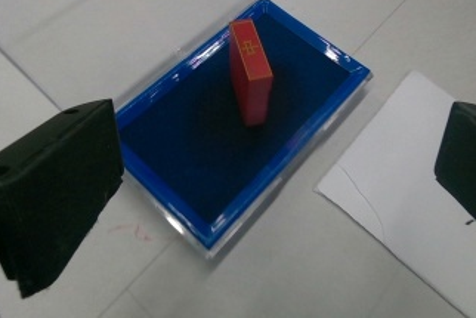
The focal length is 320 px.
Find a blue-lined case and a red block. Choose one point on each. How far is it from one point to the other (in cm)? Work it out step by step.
Blue-lined case: at (188, 147), depth: about 16.1 cm
Red block: at (252, 70), depth: about 13.4 cm
Difference in the image plane: about 4.6 cm
Depth difference = 16.1 - 13.4 = 2.7 cm
Straight-line distance = sqrt(difference in the image plane^2 + depth difference^2) = sqrt(4.6^2 + 2.7^2) = 5.3 cm
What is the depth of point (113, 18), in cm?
21.0
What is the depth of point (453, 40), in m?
0.222
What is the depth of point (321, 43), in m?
0.192
